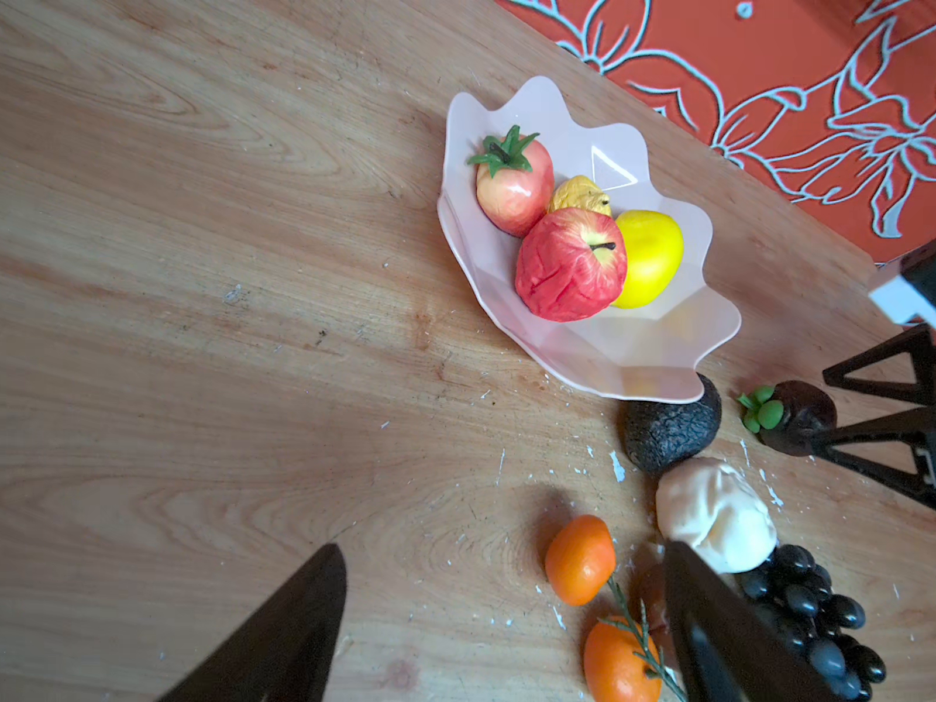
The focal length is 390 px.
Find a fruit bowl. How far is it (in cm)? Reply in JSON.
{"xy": [627, 354], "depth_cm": 29.6}
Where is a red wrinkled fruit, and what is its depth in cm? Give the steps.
Position in the image: (573, 250)
Endpoints: (518, 259), (626, 270)
Span in pixels = √((626 − 518)² + (270 − 259)²) = 109 px
Physical span ≈ 7.1 cm
Distance from the camera = focal length × physical span ÷ span in pixels = 390 × 7.1 ÷ 109 = 25.4 cm
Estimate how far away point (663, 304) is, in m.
0.326
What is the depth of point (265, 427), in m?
0.195
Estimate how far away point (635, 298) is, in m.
0.300
